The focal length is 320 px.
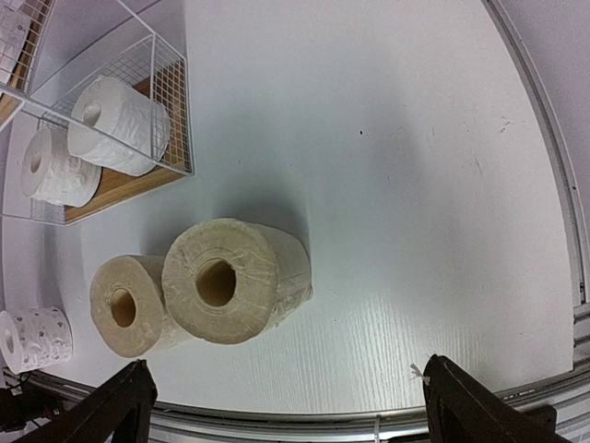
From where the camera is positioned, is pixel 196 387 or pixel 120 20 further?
pixel 120 20

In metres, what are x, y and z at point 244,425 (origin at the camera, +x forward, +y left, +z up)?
(0.340, 0.055, -0.256)

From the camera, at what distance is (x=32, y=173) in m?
0.369

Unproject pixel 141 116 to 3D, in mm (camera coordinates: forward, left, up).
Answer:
(347, 181, 130)

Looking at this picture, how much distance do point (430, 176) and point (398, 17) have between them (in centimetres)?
21.9

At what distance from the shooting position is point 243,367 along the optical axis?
0.353m

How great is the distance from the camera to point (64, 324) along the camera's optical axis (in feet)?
1.506

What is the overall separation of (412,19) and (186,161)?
350mm

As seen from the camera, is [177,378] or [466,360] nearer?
[466,360]

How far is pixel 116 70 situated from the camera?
48.8 centimetres

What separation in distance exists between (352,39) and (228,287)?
0.328 meters

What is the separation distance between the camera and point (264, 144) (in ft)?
1.222

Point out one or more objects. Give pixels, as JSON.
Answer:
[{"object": "beige rolls", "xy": [230, 277]}]

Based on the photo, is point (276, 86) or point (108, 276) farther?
point (276, 86)

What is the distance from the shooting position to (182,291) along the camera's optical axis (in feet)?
0.871

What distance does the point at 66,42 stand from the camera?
0.528 metres

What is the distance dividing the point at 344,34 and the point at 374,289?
31.3cm

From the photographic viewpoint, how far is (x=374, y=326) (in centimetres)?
31.3
